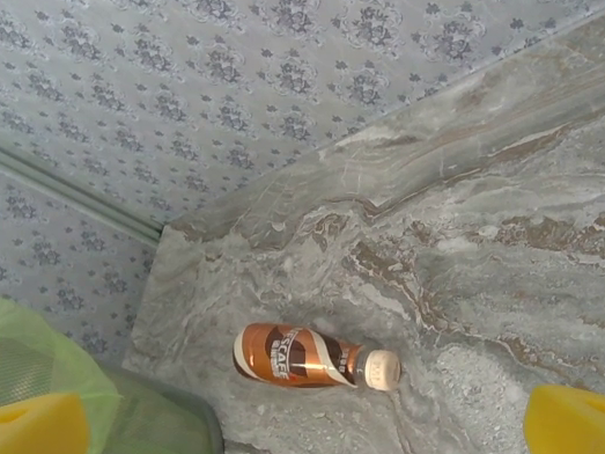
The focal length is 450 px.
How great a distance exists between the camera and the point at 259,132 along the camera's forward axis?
0.642 meters

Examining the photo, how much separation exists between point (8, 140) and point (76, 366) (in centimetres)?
54.5

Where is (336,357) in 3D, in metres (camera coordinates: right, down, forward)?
(0.029, 0.112, 0.386)

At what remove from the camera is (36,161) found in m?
0.765

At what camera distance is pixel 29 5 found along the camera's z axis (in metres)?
0.508

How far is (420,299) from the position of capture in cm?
40.5

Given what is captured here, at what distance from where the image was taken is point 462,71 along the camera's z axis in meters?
0.503

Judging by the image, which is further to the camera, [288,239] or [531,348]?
[288,239]

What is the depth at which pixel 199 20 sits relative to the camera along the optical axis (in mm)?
499

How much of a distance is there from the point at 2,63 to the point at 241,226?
0.378m

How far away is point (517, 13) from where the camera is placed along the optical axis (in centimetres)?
44.9

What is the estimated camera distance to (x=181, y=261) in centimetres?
75.8

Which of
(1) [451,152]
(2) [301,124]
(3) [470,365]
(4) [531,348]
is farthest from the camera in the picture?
(2) [301,124]

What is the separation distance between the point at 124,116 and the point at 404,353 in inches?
19.98

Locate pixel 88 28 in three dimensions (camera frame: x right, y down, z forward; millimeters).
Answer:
(-249, -230, 526)

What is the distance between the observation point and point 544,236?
35.4 cm

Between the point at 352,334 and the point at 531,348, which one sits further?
the point at 352,334

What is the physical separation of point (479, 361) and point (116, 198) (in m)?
0.715

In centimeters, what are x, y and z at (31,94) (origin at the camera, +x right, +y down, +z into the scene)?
(-38.1, -18.6, 63.3)

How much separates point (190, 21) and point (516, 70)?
348 millimetres

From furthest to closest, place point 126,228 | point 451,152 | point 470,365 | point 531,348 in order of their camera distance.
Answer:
point 126,228
point 451,152
point 470,365
point 531,348

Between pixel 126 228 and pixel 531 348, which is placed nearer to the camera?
pixel 531 348

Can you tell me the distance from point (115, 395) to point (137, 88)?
0.408m
